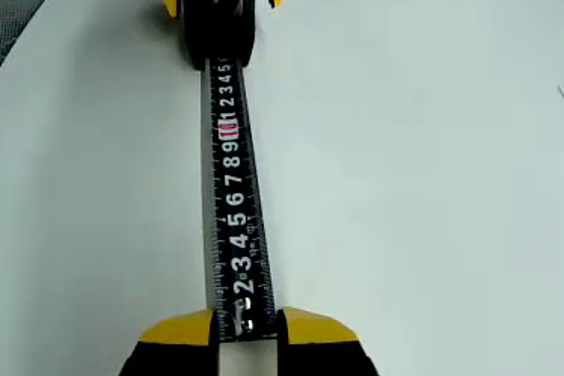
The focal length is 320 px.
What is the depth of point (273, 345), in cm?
11.7
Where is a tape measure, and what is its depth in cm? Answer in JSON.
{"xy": [243, 302], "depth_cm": 11.8}
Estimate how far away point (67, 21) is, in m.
0.244
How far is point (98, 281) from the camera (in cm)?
12.8
